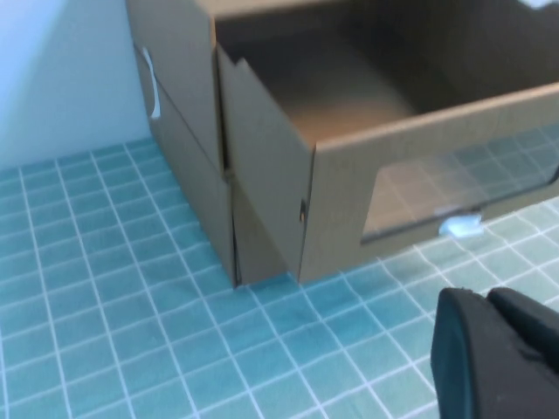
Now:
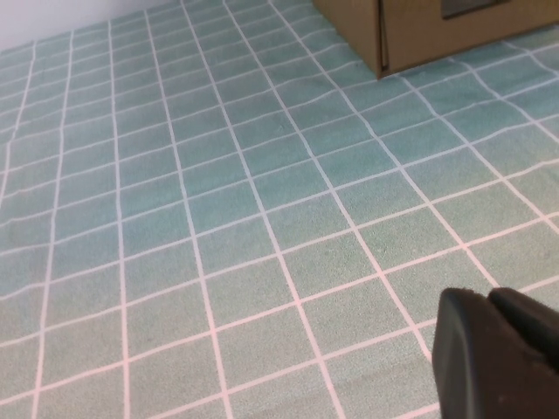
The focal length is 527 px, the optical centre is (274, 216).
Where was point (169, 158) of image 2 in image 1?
[53, 368]
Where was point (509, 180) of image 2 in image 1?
[324, 407]
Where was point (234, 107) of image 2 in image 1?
[112, 308]
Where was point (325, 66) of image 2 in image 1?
[191, 267]
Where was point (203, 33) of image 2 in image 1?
[80, 210]
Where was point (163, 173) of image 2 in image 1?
[48, 387]
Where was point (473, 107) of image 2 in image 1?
[302, 329]
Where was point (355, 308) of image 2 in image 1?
out of view
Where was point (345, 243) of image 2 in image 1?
out of view
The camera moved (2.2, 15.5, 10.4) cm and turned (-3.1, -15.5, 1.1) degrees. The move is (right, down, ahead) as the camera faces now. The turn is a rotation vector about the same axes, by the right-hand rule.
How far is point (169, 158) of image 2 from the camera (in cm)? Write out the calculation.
Match in image 1: (53, 368)
Lens distortion: small
Corrected for the turn = (53, 368) rotated by (3.1, 15.5, -1.1) degrees = (211, 331)
Shift in y = 331 - 158 = 173 px
Pixels from centre = 331 - 216 = 115 px
Depth = (focal length × move down - pixels from centre × move ahead) / shift = (527 × 15.5 - 115 × 10.4) / 173 = (8168.5 - 1196) / 173 = 6972.5 / 173 = 40.3 cm
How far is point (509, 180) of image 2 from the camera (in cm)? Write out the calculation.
Match in image 1: (324, 407)
Lens distortion: small
Corrected for the turn = (324, 407) rotated by (3.1, 15.5, -1.1) degrees = (477, 384)
Shift in y = 384 - 180 = 204 px
Pixels from centre = 384 - 216 = 168 px
Depth = (focal length × move down - pixels from centre × move ahead) / shift = (527 × 15.5 - 168 × 10.4) / 204 = (8168.5 - 1747.2) / 204 = 6421.3 / 204 = 31.5 cm
